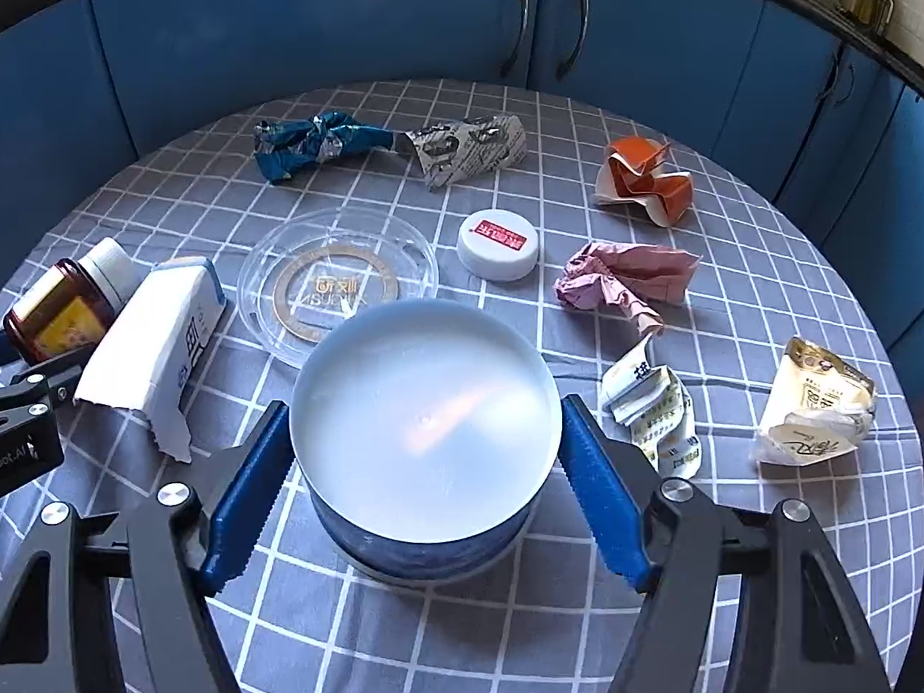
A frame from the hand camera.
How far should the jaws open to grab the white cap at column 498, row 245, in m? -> About 0.039 m
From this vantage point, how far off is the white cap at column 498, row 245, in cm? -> About 20.4 cm
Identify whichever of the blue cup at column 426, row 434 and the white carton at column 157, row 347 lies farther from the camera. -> The white carton
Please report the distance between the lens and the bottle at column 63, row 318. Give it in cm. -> About 13.6 cm
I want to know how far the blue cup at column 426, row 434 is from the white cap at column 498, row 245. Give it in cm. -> About 11.5 cm
